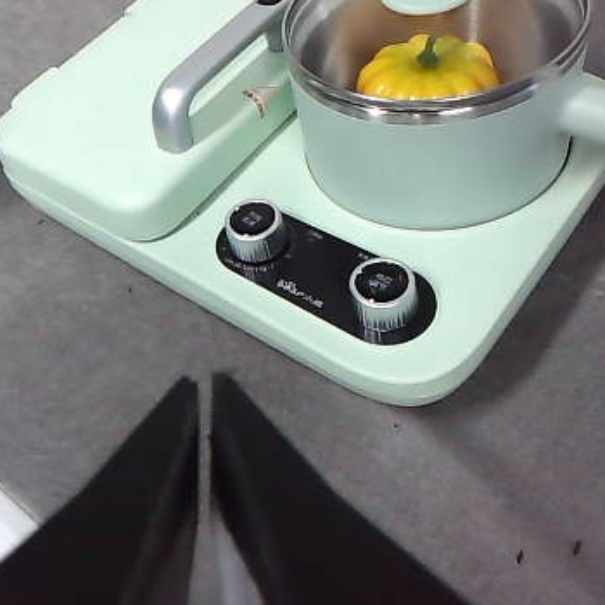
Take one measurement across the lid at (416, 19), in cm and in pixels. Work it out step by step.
Physical span ≈ 15.6 cm
Edge pixels: (283, 26), (589, 12)
Span in the image = √((589 − 283)² + (26 − 12)²) = 306 px
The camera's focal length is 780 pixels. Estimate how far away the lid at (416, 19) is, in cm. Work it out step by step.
Distance from the camera = focal length × physical span ÷ span in the image = 780 × 15.6 ÷ 306 = 39.8 cm
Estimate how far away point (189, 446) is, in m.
0.100
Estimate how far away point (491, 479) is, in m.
0.388
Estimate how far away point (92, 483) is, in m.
0.088
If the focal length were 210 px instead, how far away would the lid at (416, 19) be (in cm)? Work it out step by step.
Distance from the camera = focal length × physical span ÷ span in the image = 210 × 15.6 ÷ 306 = 10.7 cm
